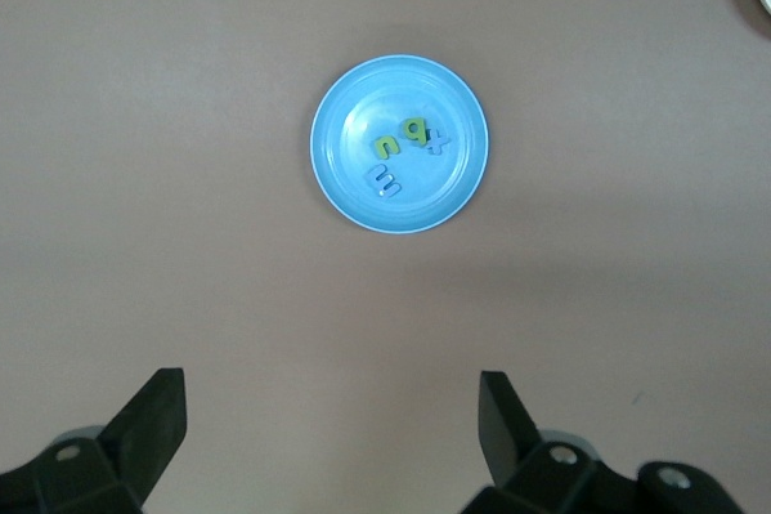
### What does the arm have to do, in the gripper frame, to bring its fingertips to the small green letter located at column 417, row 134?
right by 72 mm, then up by 113 mm, then forward by 422 mm

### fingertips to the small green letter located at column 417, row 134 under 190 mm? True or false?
false

